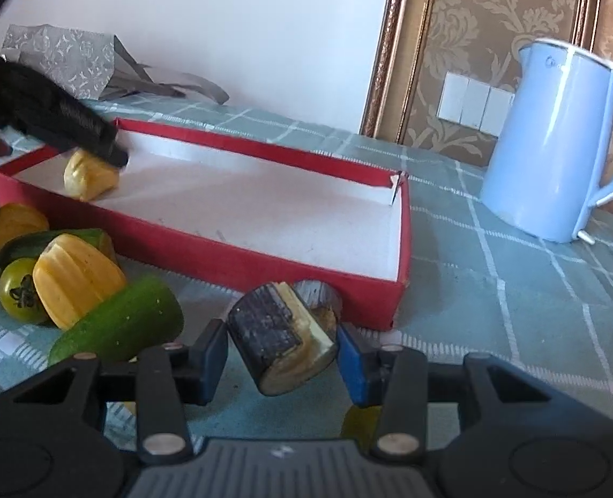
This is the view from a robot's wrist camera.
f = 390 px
**Question:** Which is farther from the spot the photo was taken from, the blue kettle seen at (562, 140) or the green tomato seen at (18, 296)?
[A] the blue kettle
[B] the green tomato
**Answer:** [A]

**Question:** Which is farther from the spot the photo was taken from, pixel (531, 265) or the green cucumber seen at (120, 325)?
[A] pixel (531, 265)
[B] the green cucumber seen at (120, 325)
**Answer:** [A]

**Question:** Which is farther from the spot the photo was taken from, pixel (264, 70) or pixel (71, 191)?
[A] pixel (264, 70)
[B] pixel (71, 191)
**Answer:** [A]

**Question:** Which is farther from the spot the photo was taken from, pixel (212, 27) or pixel (52, 266)?
[A] pixel (212, 27)
[B] pixel (52, 266)
**Answer:** [A]

**Question:** Which is farther from the spot the photo was taken from, pixel (530, 258) or pixel (244, 322)?
[A] pixel (530, 258)
[B] pixel (244, 322)
**Answer:** [A]

